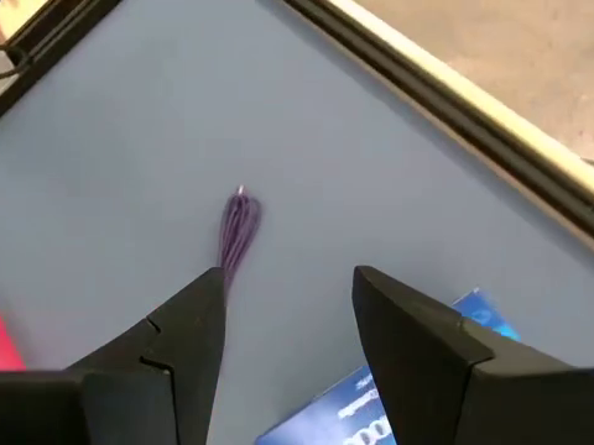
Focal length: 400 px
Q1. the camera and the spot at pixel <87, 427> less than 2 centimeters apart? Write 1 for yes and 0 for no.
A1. 0

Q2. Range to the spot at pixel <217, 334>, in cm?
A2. 8.9 centimeters

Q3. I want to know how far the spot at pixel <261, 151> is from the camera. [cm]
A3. 37.8 centimeters

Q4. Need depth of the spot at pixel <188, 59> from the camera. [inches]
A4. 16.9 inches

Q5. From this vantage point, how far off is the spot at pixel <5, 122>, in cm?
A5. 48.0 centimeters

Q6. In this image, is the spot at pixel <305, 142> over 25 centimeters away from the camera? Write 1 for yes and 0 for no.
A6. 1

